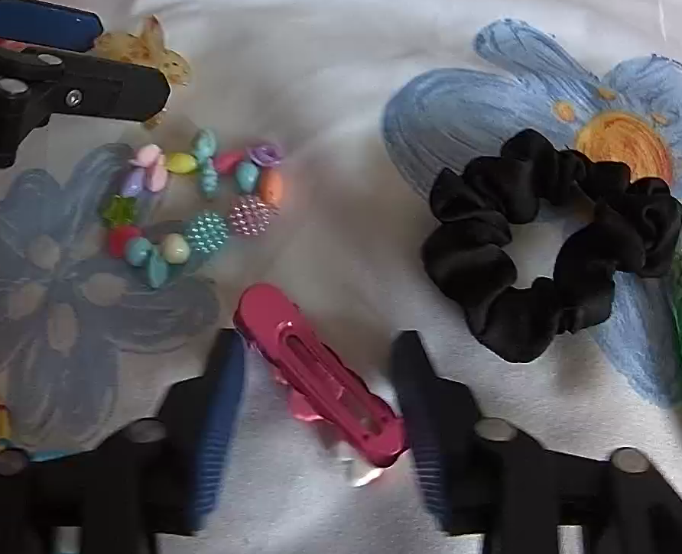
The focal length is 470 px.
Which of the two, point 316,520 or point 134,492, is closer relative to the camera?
point 134,492

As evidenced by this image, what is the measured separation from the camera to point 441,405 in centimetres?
9.1

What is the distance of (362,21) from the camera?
0.602 feet

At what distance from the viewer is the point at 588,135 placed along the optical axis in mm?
152

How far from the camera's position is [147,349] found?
129 mm

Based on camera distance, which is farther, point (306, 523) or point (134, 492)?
point (306, 523)

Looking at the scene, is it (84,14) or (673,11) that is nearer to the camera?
(84,14)

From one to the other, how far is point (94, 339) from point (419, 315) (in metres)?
0.10

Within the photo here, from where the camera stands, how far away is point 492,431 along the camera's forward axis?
8.1cm

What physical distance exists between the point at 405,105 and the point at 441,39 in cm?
5.5

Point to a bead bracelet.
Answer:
(199, 208)

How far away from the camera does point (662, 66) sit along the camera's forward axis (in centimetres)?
17.7

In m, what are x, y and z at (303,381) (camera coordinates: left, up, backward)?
(0.009, -0.027, -0.118)

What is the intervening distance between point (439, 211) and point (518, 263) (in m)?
0.03

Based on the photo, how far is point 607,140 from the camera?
15.2 cm

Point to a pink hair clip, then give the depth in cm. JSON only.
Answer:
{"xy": [321, 377], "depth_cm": 11.8}

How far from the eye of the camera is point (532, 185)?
121 millimetres

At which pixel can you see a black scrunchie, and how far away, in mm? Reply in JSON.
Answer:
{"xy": [550, 238], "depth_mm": 125}

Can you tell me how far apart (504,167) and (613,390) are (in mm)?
70

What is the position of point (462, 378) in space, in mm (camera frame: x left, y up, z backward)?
(-32, -27, -119)
